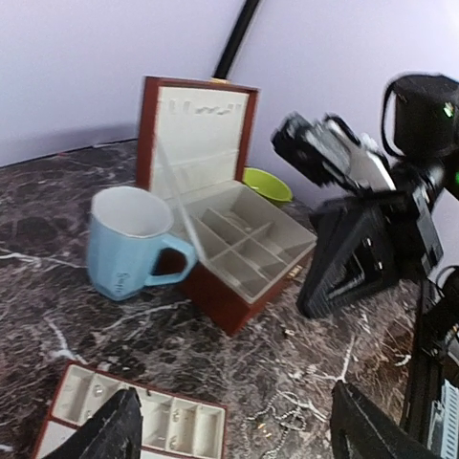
(1) Operator check: the cream slotted tray at (183,427) left or right of TCP?
Solution: left
(2) fingers to the blue mug how far
Report lengths in cm. Just the number.
Solution: 27.9
(3) What lateral offset separates the box at (200,120) from the gripper's fingertips (cm)? Just the number. Count right as positive.
Solution: -4.5
(4) you need to point at the cream slotted tray at (183,427) - up or down in your camera picture?
Solution: down
